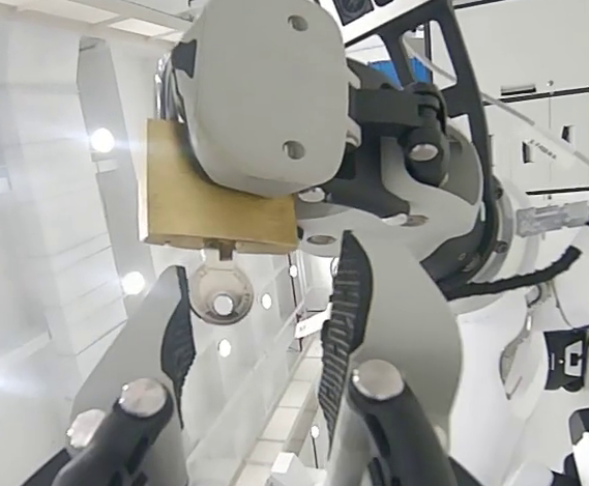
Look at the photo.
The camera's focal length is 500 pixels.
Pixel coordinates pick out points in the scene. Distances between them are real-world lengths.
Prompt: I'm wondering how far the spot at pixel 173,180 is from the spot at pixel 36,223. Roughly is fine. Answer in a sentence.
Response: I get 4102 mm.

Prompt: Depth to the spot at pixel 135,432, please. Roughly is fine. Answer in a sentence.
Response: The spot at pixel 135,432 sits about 88 mm away.

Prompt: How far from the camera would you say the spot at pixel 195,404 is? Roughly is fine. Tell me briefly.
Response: Depth: 5794 mm.

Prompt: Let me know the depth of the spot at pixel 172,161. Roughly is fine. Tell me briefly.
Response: Approximately 153 mm.

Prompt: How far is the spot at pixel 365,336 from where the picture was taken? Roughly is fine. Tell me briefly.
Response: Approximately 109 mm.

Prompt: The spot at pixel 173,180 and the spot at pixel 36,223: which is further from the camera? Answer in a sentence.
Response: My answer is the spot at pixel 36,223.

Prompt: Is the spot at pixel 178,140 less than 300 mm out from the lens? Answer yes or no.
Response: Yes.

